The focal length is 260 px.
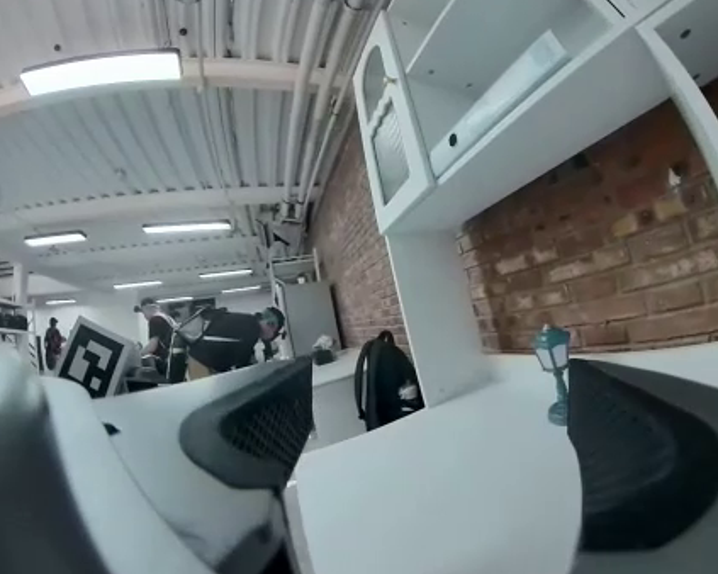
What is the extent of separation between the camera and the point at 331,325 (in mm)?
3025

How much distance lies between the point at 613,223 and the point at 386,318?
146.2 cm

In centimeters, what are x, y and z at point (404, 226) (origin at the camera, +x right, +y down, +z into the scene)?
(12.6, -17.0, 70.4)

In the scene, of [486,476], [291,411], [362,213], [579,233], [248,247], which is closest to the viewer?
[291,411]

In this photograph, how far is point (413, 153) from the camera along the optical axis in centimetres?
49.3

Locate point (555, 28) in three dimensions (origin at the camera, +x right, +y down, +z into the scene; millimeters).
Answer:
(400, -573, 276)

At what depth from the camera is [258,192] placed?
347.6 centimetres

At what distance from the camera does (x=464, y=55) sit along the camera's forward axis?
0.42 m

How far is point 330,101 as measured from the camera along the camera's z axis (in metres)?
1.65

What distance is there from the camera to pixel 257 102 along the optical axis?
1.99 meters

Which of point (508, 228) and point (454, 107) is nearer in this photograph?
point (454, 107)

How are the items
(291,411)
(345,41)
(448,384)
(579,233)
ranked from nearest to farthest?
(291,411) < (579,233) < (448,384) < (345,41)

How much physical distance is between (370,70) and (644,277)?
0.98m

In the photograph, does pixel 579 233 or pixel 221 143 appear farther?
pixel 221 143

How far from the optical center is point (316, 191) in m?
3.10

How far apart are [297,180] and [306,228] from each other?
4.525ft

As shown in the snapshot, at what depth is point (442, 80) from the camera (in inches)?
20.02

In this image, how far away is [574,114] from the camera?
0.776ft

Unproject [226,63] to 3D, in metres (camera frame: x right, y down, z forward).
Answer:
(-1.079, -1.521, 1.434)

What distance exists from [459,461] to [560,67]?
2.107 ft

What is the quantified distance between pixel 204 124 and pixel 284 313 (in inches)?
81.94

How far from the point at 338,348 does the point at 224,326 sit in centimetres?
129.8

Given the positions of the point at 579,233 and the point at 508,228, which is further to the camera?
the point at 508,228
